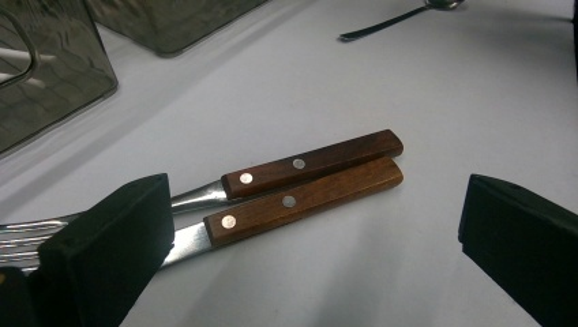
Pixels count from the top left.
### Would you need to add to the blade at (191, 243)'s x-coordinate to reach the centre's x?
Yes.

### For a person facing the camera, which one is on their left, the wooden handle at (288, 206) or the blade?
The wooden handle.

